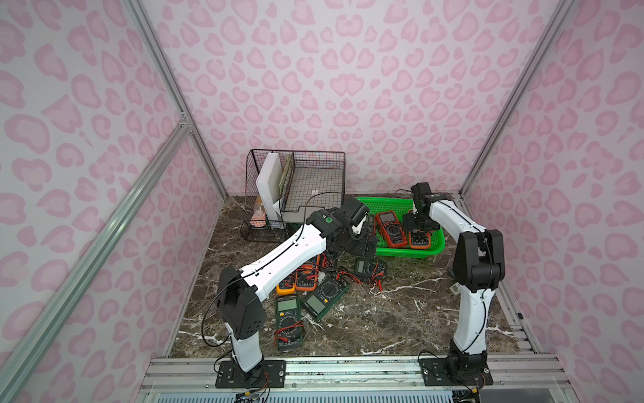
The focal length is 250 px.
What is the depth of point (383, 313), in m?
0.87
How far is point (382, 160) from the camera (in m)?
1.13
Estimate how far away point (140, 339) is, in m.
0.74
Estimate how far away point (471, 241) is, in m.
0.56
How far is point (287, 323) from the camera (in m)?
0.81
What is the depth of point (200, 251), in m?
1.08
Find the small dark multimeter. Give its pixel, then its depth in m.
(373, 269), 0.920 m
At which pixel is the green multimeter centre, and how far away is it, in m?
(328, 292), 0.887 m
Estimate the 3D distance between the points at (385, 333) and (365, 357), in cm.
9.8
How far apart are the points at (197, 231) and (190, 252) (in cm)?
9.0
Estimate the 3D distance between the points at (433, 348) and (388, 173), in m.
0.73
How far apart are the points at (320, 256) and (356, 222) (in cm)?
39.1
